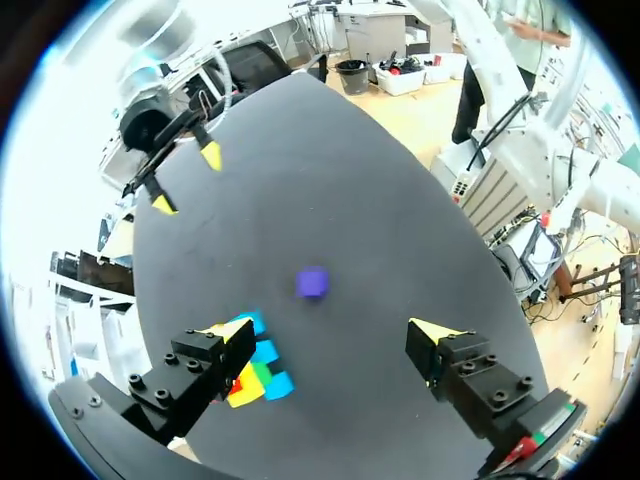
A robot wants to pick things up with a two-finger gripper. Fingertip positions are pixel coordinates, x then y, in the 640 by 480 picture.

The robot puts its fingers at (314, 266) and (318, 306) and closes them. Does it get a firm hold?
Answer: Yes

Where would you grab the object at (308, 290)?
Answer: [[297, 287], [336, 284]]

